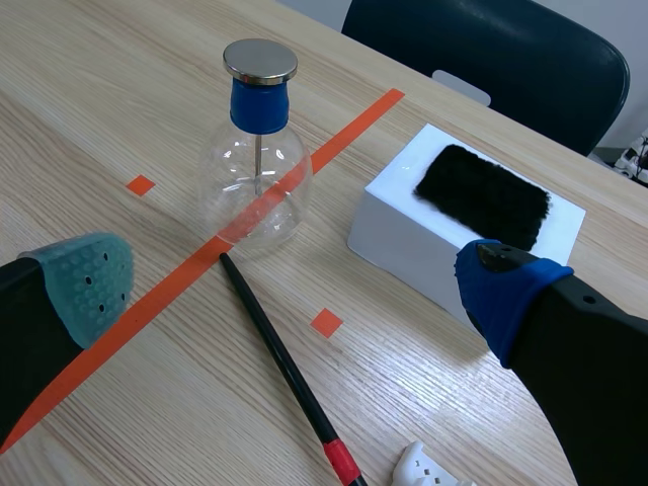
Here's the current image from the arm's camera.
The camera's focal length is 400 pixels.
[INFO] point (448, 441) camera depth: 28.1 cm
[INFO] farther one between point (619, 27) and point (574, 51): point (619, 27)
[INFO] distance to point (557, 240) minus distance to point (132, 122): -11.7 cm
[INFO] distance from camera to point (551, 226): 30.1 cm
